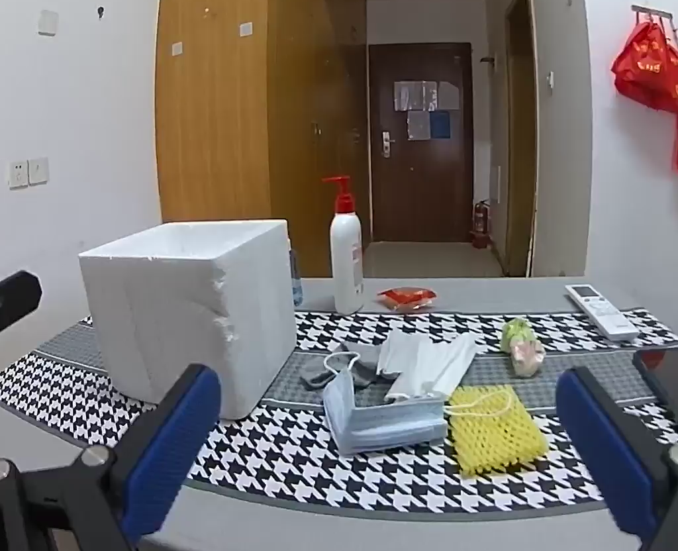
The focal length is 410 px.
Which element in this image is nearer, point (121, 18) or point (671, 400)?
point (671, 400)

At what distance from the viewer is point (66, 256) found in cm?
124.8

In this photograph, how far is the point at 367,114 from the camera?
3866 millimetres

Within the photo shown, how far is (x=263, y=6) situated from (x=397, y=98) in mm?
2587

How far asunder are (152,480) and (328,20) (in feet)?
9.228

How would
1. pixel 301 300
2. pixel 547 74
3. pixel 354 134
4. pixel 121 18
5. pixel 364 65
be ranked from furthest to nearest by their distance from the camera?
pixel 364 65 → pixel 354 134 → pixel 547 74 → pixel 121 18 → pixel 301 300

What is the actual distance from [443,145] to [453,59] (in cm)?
90.4

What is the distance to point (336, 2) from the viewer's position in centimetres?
242.2

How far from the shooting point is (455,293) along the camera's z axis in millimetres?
656

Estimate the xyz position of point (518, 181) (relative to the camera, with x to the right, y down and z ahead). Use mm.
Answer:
(1299, -683, 2691)

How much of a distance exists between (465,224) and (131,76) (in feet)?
11.063

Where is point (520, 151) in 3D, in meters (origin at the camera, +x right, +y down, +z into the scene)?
(1.299, -0.893, 2.619)

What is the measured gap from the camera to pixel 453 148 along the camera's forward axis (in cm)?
377.9

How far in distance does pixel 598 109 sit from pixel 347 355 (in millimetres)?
1343

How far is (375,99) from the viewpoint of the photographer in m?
3.805

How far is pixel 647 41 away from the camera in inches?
37.73

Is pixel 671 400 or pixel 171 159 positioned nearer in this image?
pixel 671 400

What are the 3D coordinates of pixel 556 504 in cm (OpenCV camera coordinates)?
(15.1, 17.0, 22.9)

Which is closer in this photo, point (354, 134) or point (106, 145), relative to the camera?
point (106, 145)

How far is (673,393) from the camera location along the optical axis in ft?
0.961

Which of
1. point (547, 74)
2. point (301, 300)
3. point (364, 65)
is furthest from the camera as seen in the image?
point (364, 65)

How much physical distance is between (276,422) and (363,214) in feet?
11.628

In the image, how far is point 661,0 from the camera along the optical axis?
927 millimetres
